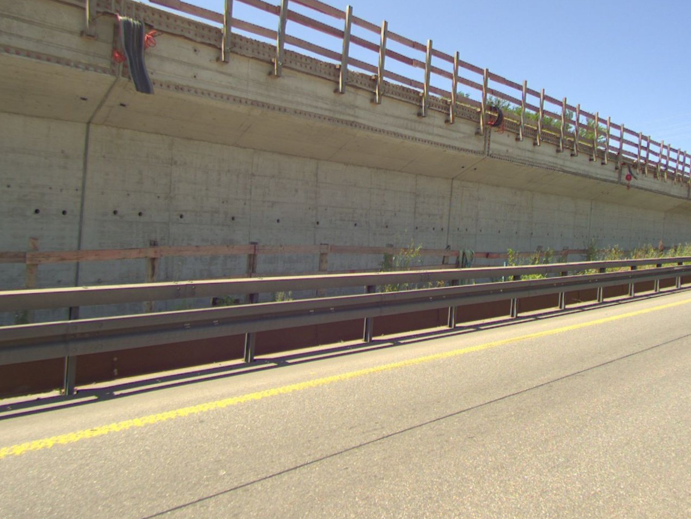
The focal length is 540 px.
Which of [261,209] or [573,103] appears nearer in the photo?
[261,209]

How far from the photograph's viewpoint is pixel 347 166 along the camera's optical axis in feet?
41.3

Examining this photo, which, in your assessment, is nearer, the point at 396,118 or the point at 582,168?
the point at 396,118

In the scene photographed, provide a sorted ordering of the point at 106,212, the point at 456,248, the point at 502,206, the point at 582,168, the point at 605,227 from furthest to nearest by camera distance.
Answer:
the point at 605,227 > the point at 582,168 > the point at 502,206 > the point at 456,248 > the point at 106,212

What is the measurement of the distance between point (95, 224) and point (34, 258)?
2076 mm

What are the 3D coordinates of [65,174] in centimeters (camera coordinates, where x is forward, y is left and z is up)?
(834, 445, 129)

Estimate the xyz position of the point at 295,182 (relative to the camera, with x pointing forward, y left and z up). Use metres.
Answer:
(11.57, 1.09, 1.60)

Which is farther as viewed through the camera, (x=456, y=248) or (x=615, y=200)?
(x=615, y=200)

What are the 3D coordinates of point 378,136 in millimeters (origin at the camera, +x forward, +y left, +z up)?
(11884, -719, 2621)

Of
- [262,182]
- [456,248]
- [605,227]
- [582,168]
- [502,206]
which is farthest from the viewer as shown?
[605,227]

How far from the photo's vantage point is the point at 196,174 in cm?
992

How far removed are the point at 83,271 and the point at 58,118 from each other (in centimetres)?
235

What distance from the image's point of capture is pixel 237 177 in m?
10.6

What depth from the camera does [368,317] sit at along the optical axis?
7.75 meters

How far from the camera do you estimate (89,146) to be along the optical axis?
335 inches

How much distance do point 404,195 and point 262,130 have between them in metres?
5.00

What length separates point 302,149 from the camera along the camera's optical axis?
11.4 meters

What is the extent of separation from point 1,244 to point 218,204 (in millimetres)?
3726

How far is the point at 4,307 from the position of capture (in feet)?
14.9

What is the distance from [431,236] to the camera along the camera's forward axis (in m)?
15.0

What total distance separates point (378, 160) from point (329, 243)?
3496mm

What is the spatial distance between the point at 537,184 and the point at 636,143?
6.84m

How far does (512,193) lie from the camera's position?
702 inches
